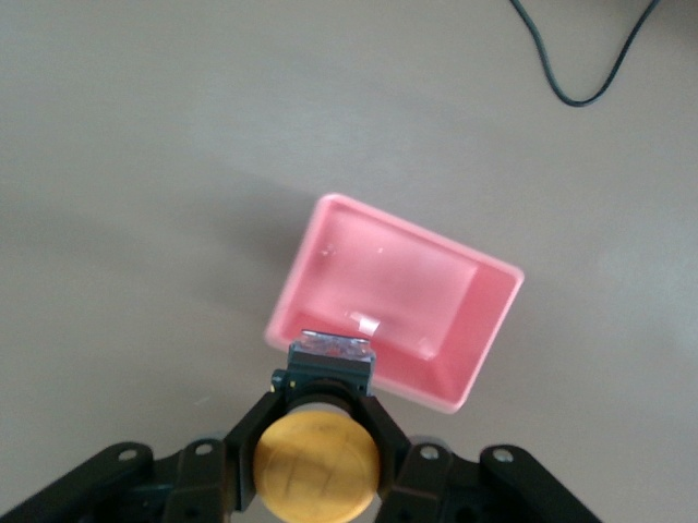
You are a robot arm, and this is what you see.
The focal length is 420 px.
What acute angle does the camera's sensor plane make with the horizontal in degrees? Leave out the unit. 9
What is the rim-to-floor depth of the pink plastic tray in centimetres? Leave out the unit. 6.7
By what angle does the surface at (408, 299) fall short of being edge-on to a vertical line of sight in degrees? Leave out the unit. 90
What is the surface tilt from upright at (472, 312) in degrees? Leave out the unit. 4
